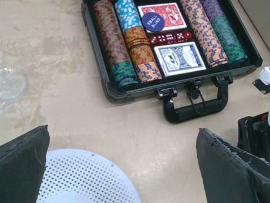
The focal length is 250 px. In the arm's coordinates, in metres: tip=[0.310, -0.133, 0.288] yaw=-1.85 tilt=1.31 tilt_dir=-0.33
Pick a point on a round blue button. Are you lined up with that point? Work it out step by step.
Round blue button: at (151, 20)
Going straight down, the gripper lands at: (97, 179)
Gap right in the picture ≈ 0.088 m
Gap up in the picture ≈ 0.307 m
Picture right, in the arm's axes = (cos(yaw), sin(yaw)) = (cos(-1.85), sin(-1.85)) = (-0.276, -0.961)
Picture up, in the arm's axes = (-sin(yaw), cos(yaw)) = (0.961, -0.276)
Move = gap right × picture right + gap up × picture up = 0.088 × (-0.276, -0.961) + 0.307 × (0.961, -0.276) = (0.271, -0.169) m
Goal = tip + move = (0.310, -0.133) + (0.271, -0.169) = (0.581, -0.302) m
Distance to move = √(0.271² + (-0.169)²) = 0.319 m
Lined up (within 0.02 m)? 0.319 ≥ 0.02, so no
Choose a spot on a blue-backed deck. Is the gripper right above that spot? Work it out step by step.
Blue-backed deck: at (182, 58)
Going straight down, the gripper lands at: (97, 179)
Gap right in the picture ≈ 0.148 m
Gap up in the picture ≈ 0.230 m
Picture right, in the arm's axes = (cos(yaw), sin(yaw)) = (cos(-1.85), sin(-1.85)) = (-0.276, -0.961)
Picture up, in the arm's axes = (-sin(yaw), cos(yaw)) = (0.961, -0.276)
Move = gap right × picture right + gap up × picture up = 0.148 × (-0.276, -0.961) + 0.230 × (0.961, -0.276) = (0.180, -0.206) m
Goal = tip + move = (0.310, -0.133) + (0.180, -0.206) = (0.490, -0.339) m
Distance to move = √(0.180² + (-0.206)²) = 0.274 m
Lined up (within 0.02 m)? 0.274 ≥ 0.02, so no
